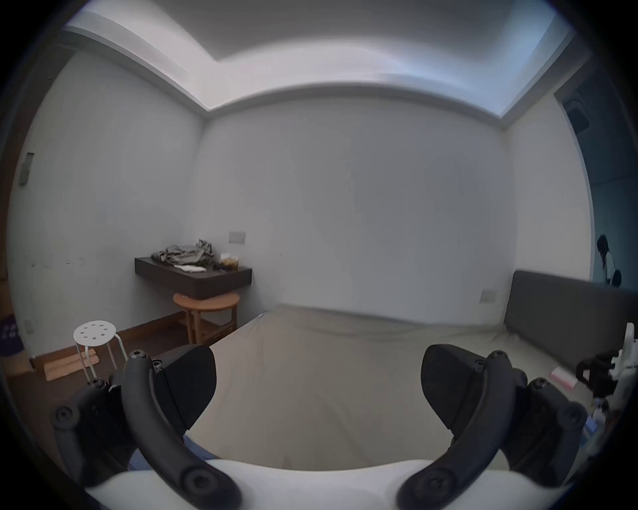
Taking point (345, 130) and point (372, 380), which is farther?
point (345, 130)

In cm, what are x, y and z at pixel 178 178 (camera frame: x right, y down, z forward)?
(-145.0, -80.0, 149.6)

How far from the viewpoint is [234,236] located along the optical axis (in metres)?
1.558

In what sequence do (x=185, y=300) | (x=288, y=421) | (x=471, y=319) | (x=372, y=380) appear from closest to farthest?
(x=288, y=421) → (x=372, y=380) → (x=185, y=300) → (x=471, y=319)

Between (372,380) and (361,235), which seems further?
(361,235)

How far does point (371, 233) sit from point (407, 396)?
3.480ft

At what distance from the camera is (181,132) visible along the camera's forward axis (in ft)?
4.397

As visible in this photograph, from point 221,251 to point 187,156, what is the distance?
1.145 metres

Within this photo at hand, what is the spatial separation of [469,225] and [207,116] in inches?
111.68

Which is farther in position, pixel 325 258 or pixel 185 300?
pixel 325 258

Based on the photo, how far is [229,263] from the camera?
1.351 metres

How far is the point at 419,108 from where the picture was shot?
117.6 centimetres

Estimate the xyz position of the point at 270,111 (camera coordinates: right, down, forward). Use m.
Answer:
(-0.471, -1.405, 1.444)

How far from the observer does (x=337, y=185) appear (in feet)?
4.479

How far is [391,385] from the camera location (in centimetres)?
60.1

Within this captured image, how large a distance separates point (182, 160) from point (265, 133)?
94.9 centimetres

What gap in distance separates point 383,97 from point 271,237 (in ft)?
5.237

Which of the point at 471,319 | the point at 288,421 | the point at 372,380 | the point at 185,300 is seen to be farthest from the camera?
the point at 471,319

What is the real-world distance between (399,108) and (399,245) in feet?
3.973

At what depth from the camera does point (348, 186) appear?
4.428ft

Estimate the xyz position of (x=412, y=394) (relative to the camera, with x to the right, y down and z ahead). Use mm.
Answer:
(353, 530, 533)

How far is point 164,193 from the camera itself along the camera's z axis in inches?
53.71

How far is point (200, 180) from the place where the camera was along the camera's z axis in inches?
63.66
